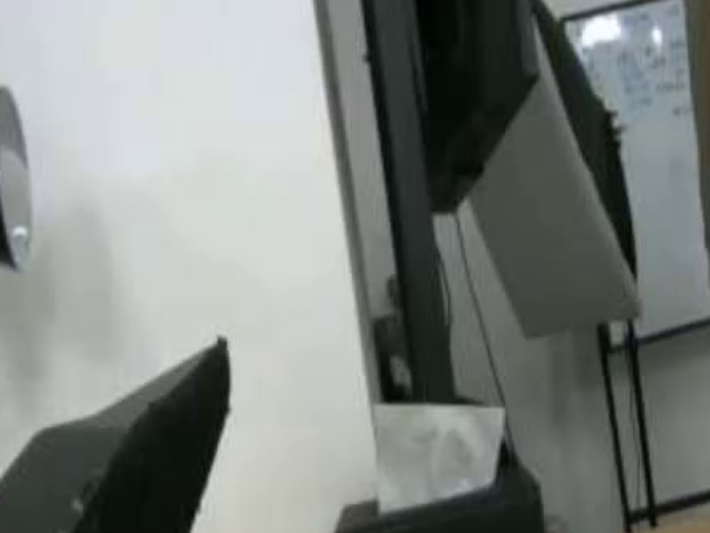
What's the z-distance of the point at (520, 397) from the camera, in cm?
300.9 centimeters

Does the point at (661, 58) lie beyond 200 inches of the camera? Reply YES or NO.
NO

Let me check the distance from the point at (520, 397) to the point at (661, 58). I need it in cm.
110.2 centimeters

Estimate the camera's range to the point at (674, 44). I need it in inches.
112.9 inches

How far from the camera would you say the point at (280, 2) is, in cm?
91.9 centimeters

